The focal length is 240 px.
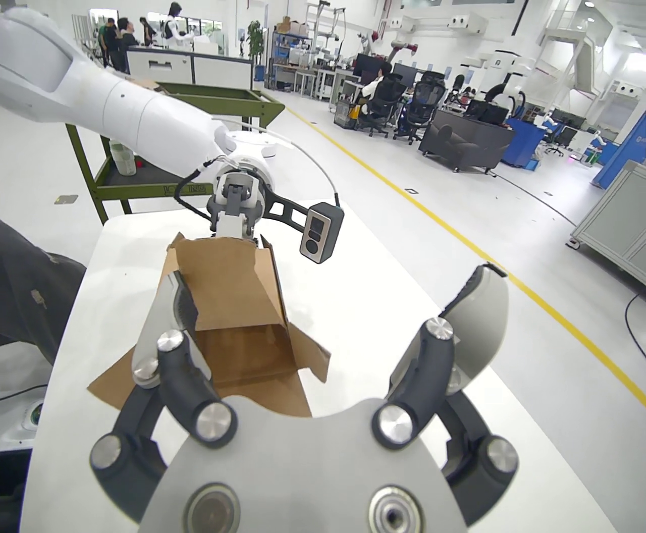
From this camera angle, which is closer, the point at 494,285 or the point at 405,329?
the point at 494,285

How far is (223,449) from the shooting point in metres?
0.055

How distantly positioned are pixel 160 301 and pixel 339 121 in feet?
16.398

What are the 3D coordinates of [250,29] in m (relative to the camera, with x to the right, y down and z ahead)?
(-1.131, -4.453, 4.405)

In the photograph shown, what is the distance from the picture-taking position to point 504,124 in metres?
3.185

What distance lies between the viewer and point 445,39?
4658 millimetres

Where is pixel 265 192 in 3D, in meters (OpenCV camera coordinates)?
(-0.059, -0.087, 0.313)

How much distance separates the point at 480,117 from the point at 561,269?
239.4 centimetres

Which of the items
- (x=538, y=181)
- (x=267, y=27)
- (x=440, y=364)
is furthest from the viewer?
(x=267, y=27)

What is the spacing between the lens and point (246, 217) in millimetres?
225

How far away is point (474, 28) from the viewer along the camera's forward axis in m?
4.305

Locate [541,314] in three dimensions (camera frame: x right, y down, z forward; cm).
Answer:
(141.8, 33.5, 137.1)

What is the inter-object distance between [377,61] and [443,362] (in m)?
5.215

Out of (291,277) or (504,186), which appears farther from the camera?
(504,186)

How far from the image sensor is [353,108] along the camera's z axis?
4081 millimetres

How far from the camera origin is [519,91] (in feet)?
9.457

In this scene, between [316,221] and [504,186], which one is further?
[504,186]

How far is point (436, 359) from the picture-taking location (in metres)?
0.071

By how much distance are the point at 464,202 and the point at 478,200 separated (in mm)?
271

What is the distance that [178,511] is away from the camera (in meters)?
0.045

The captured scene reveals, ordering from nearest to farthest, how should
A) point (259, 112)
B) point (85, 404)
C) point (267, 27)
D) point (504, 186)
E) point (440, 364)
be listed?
point (440, 364)
point (85, 404)
point (259, 112)
point (504, 186)
point (267, 27)

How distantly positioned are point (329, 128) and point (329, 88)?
1.927 meters

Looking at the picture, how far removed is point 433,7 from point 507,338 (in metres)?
6.945
